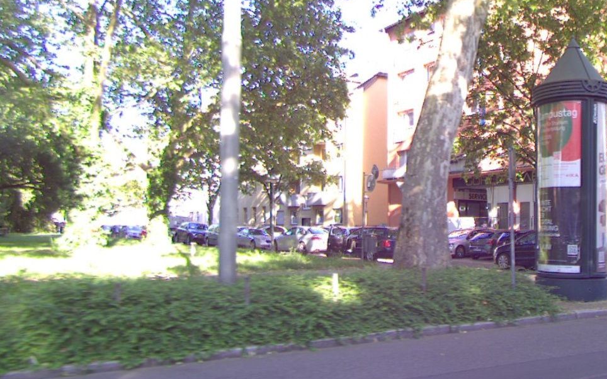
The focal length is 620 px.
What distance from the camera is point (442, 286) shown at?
10.0 metres

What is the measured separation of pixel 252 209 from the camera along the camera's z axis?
70.5m

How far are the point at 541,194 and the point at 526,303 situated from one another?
2.97 m

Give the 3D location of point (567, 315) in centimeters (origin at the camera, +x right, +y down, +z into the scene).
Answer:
(460, 211, 1021)

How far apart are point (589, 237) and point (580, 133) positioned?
6.74ft

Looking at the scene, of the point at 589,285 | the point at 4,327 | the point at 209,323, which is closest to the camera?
the point at 4,327

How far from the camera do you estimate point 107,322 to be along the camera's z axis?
7847 millimetres

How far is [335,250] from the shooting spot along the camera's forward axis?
2274 centimetres

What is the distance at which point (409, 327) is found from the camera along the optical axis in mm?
9018

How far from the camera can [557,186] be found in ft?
39.8

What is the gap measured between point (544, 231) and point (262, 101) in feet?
68.7

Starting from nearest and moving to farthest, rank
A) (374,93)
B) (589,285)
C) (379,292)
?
(379,292), (589,285), (374,93)

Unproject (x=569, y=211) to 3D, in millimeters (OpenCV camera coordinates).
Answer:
(5414, 417, 11987)

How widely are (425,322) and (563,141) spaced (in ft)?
17.6

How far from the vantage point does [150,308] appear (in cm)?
810

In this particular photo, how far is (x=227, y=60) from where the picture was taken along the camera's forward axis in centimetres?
1013

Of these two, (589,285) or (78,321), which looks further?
(589,285)

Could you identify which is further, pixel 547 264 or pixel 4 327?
pixel 547 264

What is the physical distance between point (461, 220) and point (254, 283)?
2649 centimetres

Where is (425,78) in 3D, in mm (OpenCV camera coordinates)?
(2503, -2193, 12541)

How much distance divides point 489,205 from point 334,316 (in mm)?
30341

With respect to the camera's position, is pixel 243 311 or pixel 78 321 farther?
pixel 243 311

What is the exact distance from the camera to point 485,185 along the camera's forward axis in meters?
37.4
